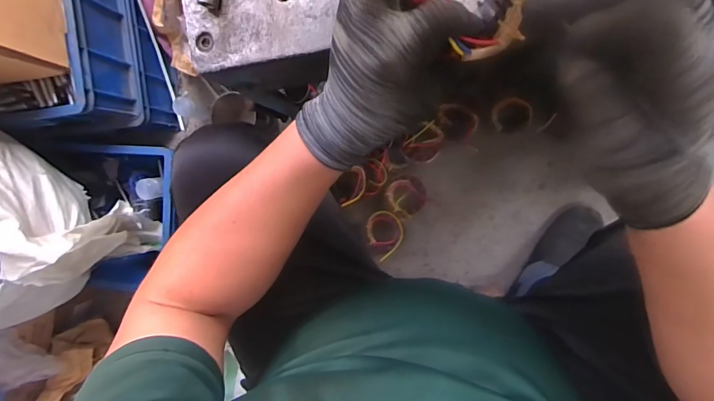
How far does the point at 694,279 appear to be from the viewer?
0.895 ft

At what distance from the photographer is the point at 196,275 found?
357 millimetres

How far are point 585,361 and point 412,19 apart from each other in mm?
394

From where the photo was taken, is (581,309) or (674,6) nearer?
(674,6)

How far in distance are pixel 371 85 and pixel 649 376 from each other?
38.4 cm

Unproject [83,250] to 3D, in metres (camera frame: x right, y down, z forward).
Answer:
(-0.412, 0.075, 0.594)

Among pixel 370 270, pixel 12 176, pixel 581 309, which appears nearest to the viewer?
pixel 581 309

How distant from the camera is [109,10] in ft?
2.38

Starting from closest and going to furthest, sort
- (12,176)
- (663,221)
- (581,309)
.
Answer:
1. (663,221)
2. (581,309)
3. (12,176)

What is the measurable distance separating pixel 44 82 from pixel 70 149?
22.0cm

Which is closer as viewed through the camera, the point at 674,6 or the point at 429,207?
the point at 674,6

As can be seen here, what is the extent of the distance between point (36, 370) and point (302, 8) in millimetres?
849

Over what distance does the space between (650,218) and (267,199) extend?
28.1cm

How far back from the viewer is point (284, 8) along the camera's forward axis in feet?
1.38

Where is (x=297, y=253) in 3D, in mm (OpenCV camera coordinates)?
(-75, 67, 493)

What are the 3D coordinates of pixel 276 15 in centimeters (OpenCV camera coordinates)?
(-8.6, -19.8, 42.3)

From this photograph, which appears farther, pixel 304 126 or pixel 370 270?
pixel 370 270

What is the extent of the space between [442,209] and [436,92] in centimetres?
57.7

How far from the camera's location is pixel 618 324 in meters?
0.41

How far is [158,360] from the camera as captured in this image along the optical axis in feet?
1.01

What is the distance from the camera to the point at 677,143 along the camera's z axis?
0.20 meters

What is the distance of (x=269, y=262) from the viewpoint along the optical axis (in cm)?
37.2

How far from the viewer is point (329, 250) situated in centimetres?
50.2
